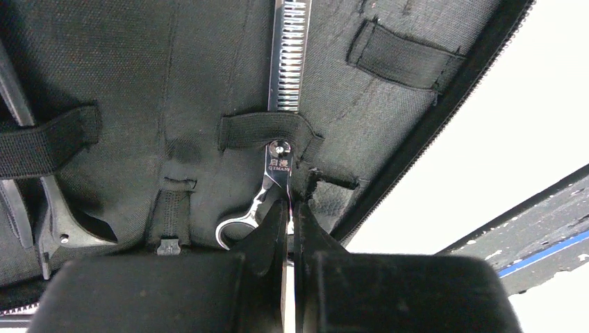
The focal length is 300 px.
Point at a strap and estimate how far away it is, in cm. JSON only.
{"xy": [37, 148], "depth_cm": 9.9}
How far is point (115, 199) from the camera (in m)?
0.134
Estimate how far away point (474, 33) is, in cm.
10.8
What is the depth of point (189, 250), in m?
0.163
